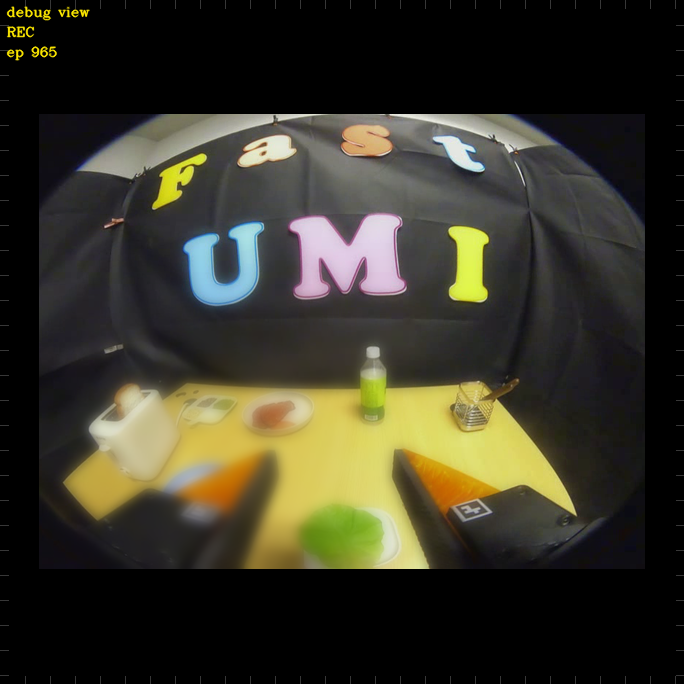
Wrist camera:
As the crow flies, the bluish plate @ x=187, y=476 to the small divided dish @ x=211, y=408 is 31.4 centimeters.
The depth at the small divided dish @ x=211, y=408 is 61.0 centimeters.
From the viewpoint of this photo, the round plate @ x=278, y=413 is 58.5 centimeters away.
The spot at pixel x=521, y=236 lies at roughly 62.3 centimeters from the camera.
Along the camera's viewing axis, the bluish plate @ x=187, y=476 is 31.7 centimeters out.
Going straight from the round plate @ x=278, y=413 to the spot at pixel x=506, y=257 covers 95.1 centimeters.
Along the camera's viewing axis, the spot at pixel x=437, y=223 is 64.7 centimeters out.
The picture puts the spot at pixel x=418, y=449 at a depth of 43.0 centimeters.
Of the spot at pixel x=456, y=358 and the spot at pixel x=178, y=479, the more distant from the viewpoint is the spot at pixel x=456, y=358.
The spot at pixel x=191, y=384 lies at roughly 83.1 centimeters from the camera.
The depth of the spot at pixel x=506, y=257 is 66.2 centimeters.
